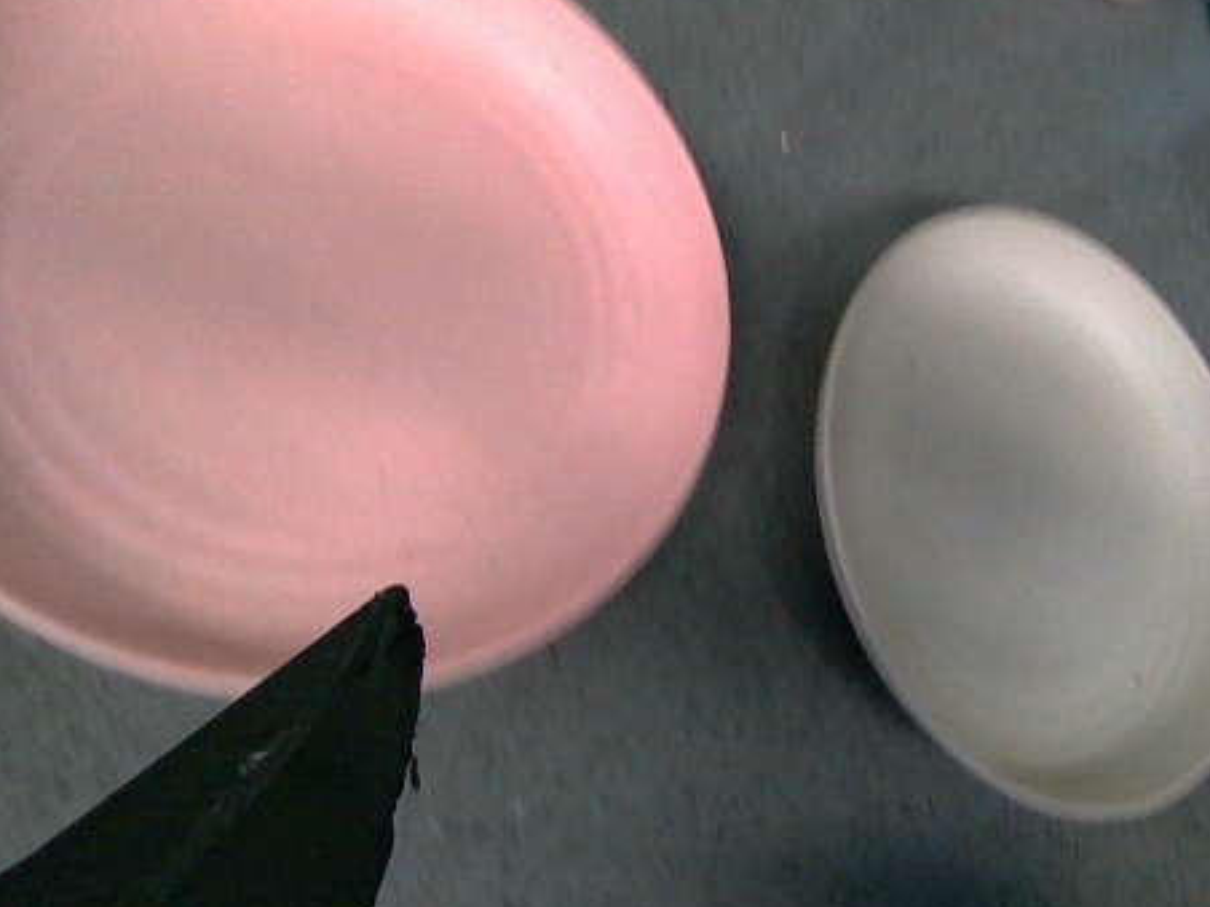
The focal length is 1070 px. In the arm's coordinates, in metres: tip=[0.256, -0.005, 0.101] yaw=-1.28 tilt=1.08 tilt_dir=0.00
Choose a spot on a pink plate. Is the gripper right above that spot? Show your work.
Pink plate: at (317, 266)
Where the gripper would land: (382, 822)
Error right in the picture ≈ -0.045 m
Error up in the picture ≈ 0.139 m
Picture right, in the arm's axes = (cos(yaw), sin(yaw)) = (cos(-1.28), sin(-1.28)) = (0.287, -0.958)
Picture up, in the arm's axes = (-sin(yaw), cos(yaw)) = (0.958, 0.287)
Move = error right × picture right + error up × picture up = -0.045 × (0.287, -0.958) + 0.139 × (0.958, 0.287) = (0.120, 0.083) m
Target = tip + move = (0.256, -0.005) + (0.120, 0.083) = (0.376, 0.078) m
Length of the move = √(0.120² + 0.083²) = 0.146 m
Lined up (within 0.02 m)? 0.146 ≥ 0.02, so no
